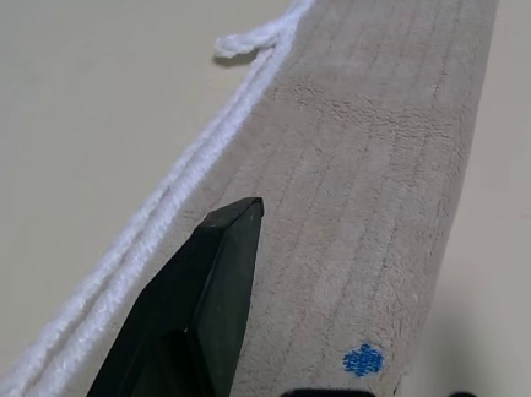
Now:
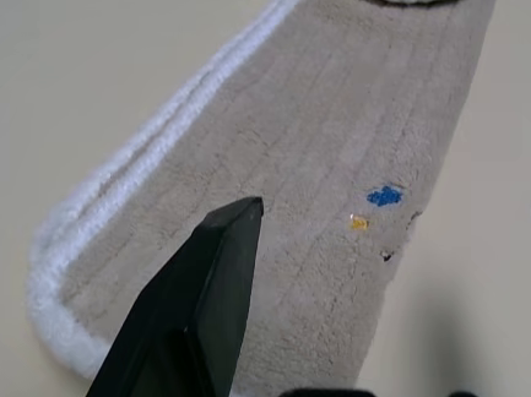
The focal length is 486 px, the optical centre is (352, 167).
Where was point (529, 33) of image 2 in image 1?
out of view
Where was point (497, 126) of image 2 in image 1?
[508, 225]
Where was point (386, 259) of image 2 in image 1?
out of view
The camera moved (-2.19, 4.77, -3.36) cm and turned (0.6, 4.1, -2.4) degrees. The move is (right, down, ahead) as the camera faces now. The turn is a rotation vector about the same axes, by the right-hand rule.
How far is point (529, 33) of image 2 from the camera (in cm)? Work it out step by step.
Same point in image 1: out of view, so can't triangulate
Depth ≈ 28.5 cm
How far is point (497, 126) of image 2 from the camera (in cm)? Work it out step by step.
Same point in image 1: (508, 225)
Lens distortion: small
With the camera's turn undone = (508, 225) rotated by (-0.6, -4.1, 2.4) degrees = (468, 235)
Disparity in y = 235 - 126 = 109 px
Pixels from centre = 235 - 167 = 68 px
Depth = (focal length · move down - pixels from centre · move ahead) / disparity = (486 · 4.77 - 68 · (-3.36)) / 109 = (2318.22 - (-228.48)) / 109 = 2546.7 / 109 = 23.4 cm
